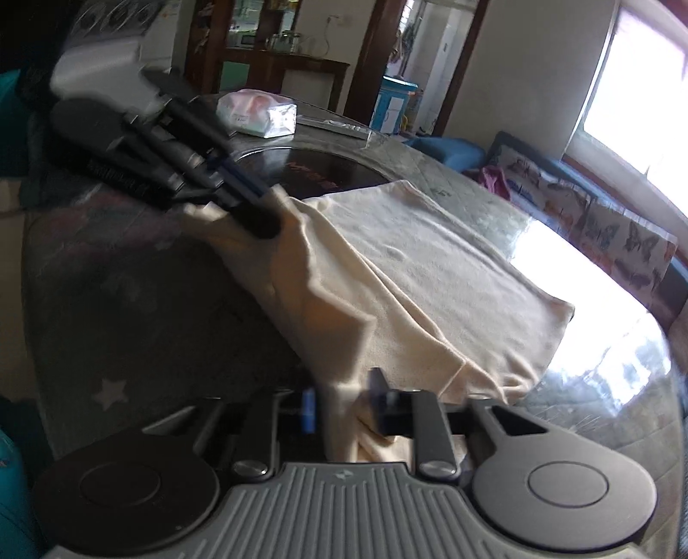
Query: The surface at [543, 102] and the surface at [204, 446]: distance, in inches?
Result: 86 inches
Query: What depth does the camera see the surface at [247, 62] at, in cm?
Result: 175 centimeters
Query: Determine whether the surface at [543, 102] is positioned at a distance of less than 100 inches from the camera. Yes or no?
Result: yes
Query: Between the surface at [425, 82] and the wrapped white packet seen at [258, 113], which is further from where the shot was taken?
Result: the surface at [425, 82]
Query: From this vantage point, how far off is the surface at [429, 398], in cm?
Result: 9 centimeters
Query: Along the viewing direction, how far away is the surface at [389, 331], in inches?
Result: 8 inches
